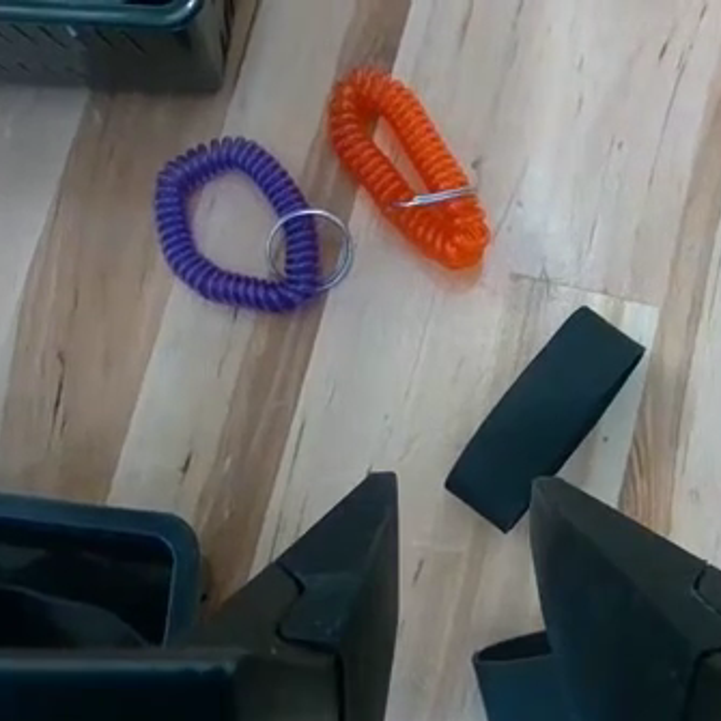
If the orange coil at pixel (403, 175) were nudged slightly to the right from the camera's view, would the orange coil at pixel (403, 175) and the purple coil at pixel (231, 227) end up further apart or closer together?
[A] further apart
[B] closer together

[A] further apart

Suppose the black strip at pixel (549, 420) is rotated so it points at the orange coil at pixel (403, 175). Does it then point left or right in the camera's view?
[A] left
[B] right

[A] left

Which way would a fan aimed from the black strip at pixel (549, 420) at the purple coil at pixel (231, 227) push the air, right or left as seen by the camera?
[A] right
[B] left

[B] left

